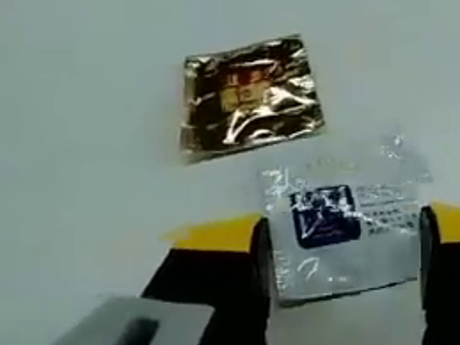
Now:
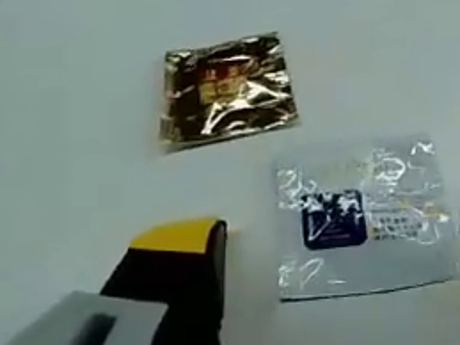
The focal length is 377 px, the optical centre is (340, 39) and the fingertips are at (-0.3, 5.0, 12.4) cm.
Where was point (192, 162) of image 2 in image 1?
[215, 172]
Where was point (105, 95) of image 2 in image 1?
[123, 103]
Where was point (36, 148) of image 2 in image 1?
[52, 157]
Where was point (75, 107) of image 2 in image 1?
[92, 116]
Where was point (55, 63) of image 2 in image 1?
[71, 70]
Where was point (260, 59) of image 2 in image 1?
[283, 63]
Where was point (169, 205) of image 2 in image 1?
[192, 210]
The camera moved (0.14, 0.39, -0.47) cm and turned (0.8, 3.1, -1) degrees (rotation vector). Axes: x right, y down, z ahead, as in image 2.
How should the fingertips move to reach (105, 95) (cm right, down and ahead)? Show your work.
In image 1: (123, 103)
Lens distortion: too large to triangulate
Depth by eye ≈ 17.1 cm
Right of the camera ≈ -12.5 cm
Down from the camera ≈ 3.0 cm
From the fingertips = (right, down, depth) − fingertips = (-12.5, 3.0, 17.1) − (-0.3, 5.0, 12.4) = (-12.2, -2.0, 4.7) cm
Between the fingers? no
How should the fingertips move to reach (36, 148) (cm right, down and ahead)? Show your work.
In image 1: (52, 157)
Lens distortion: too large to triangulate
Depth by eye ≈ 14.1 cm
Right of the camera ≈ -15.8 cm
Down from the camera ≈ 5.6 cm
From the fingertips = (right, down, depth) − fingertips = (-15.8, 5.6, 14.1) − (-0.3, 5.0, 12.4) = (-15.5, 0.6, 1.7) cm
Between the fingers? no
